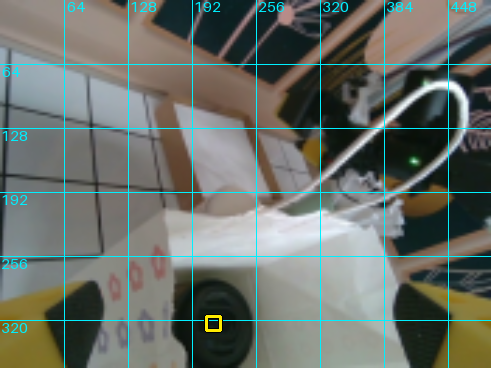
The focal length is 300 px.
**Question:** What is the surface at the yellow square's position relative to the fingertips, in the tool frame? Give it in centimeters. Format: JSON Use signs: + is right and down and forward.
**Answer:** {"right_cm": -3.1, "down_cm": 17.3, "forward_cm": 13.1}

